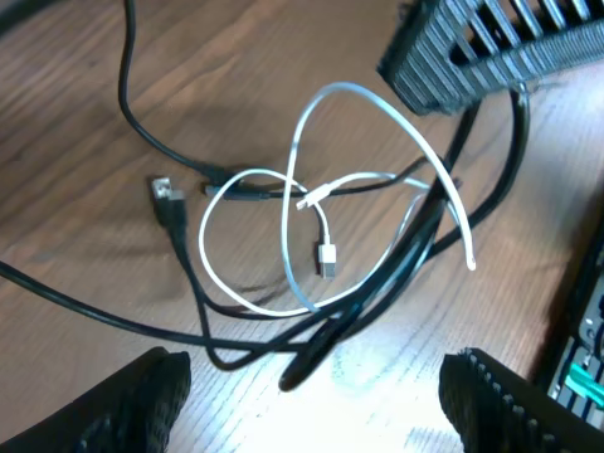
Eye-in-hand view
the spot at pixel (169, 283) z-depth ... 11.3 in
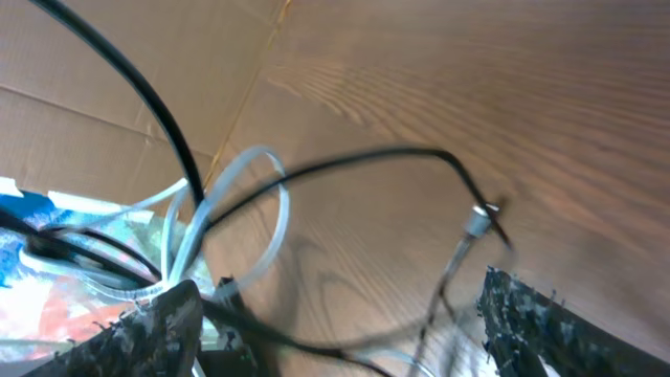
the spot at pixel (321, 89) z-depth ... 24.3 in
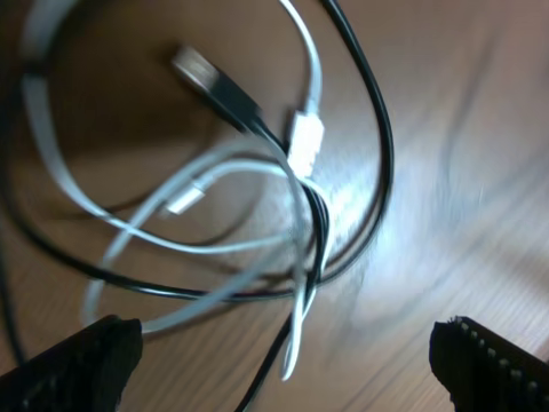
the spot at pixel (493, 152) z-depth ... 8.0 in
